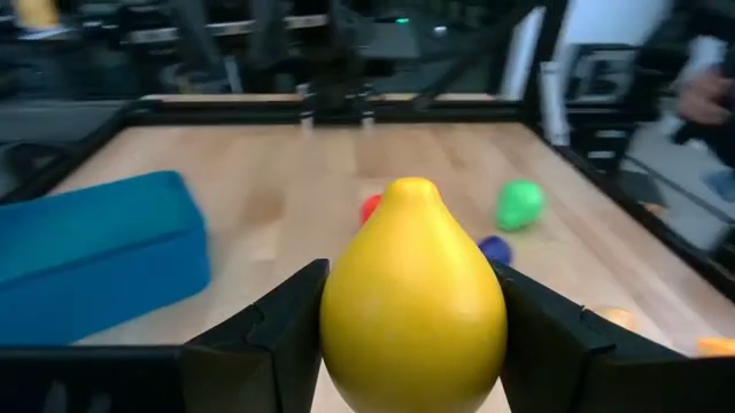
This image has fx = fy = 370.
[request] Judging by depth only, is the yellow lemon located at (x=414, y=287) nearer to the viewer than the spot at pixel (x=38, y=293)? Yes or no?
[reply] yes
[request] Quick check: how far is the spot at pixel (x=541, y=179) from the yellow lemon located at (x=414, y=287) in cm?
[reply] 50.8 cm
[request] Estimate how far the spot at pixel (x=513, y=113) lies from the spot at pixel (x=38, y=293) in the physical scene. (Unit: cm)
[reply] 71.0 cm
[request] How far does the spot at pixel (x=527, y=213) lie from the point of view of this shot in cm?
[reply] 40.2 cm
[request] Checking: how far is the spot at pixel (x=541, y=179) from my camera right now in cm?
[reply] 51.9 cm
